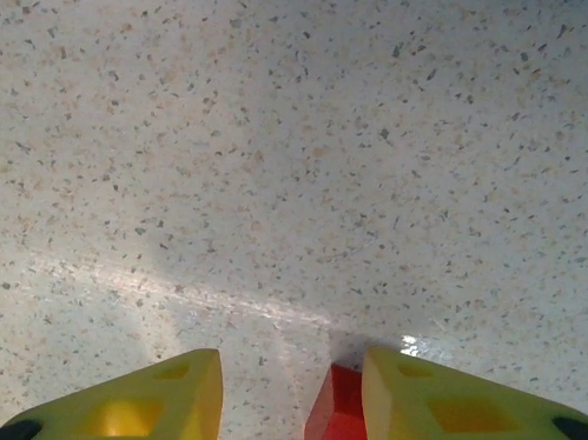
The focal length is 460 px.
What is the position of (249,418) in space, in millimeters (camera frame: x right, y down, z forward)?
(-21, 95, 223)

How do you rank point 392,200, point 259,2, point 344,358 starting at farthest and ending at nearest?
point 344,358 → point 392,200 → point 259,2

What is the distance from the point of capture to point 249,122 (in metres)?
0.183

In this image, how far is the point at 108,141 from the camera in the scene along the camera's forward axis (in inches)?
7.38

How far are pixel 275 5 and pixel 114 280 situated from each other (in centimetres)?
13.5

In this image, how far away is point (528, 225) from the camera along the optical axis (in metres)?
0.191

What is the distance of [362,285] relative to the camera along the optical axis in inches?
7.94

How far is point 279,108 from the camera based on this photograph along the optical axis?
181 millimetres

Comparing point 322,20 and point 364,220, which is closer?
point 322,20

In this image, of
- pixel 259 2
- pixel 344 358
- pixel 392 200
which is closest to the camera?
pixel 259 2

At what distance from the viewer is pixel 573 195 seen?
7.37 inches

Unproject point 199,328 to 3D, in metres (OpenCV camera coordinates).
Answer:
(-0.043, 0.049, 0.211)

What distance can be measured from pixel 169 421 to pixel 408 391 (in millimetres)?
36

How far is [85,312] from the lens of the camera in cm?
21.0

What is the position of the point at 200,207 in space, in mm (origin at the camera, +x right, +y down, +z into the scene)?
(-39, -5, 194)

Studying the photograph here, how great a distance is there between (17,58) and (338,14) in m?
0.129

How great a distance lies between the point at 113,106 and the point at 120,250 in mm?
62

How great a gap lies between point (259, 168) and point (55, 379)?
0.144 meters

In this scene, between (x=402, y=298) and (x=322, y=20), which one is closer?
(x=322, y=20)

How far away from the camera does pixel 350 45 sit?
0.174m

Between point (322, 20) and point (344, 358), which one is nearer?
point (322, 20)

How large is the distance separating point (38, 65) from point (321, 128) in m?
0.117

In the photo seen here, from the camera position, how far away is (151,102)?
18.2cm
